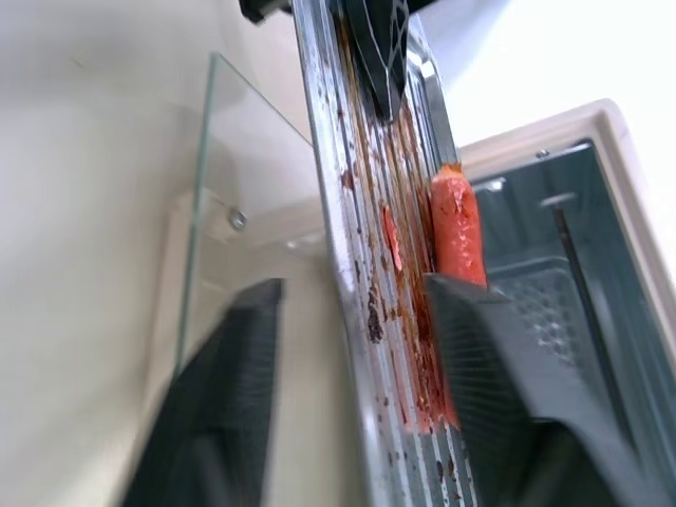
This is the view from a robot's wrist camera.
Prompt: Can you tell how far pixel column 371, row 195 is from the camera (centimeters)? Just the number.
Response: 12.2

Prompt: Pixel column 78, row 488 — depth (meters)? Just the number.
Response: 0.139

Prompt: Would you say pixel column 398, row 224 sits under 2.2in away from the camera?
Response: no

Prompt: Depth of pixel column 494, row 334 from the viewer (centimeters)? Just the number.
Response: 6.9

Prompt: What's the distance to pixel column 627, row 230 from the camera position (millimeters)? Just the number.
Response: 213

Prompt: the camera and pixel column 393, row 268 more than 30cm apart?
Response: no

